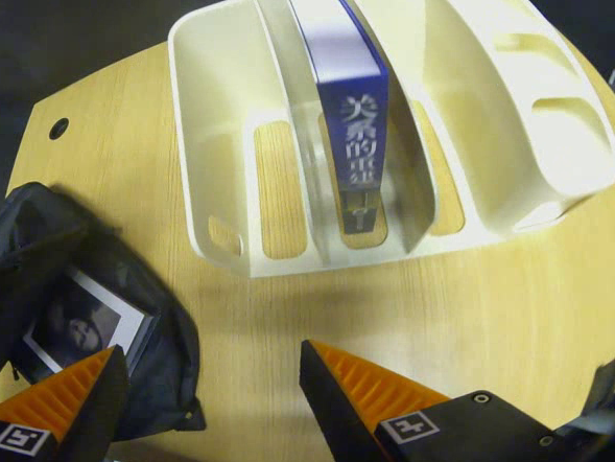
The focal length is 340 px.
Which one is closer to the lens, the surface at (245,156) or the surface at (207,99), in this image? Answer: the surface at (207,99)
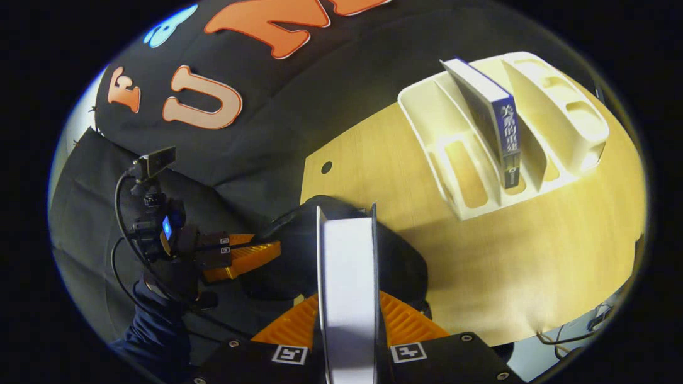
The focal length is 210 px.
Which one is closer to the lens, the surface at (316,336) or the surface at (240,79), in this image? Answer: the surface at (316,336)
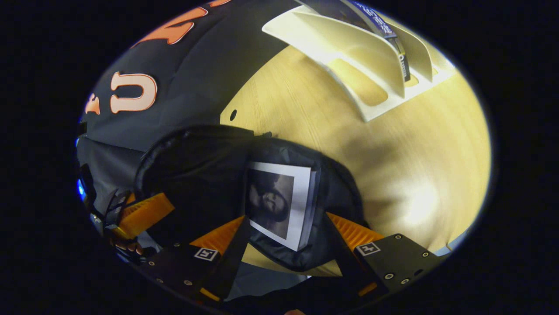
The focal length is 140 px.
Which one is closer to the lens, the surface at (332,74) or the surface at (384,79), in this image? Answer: the surface at (384,79)
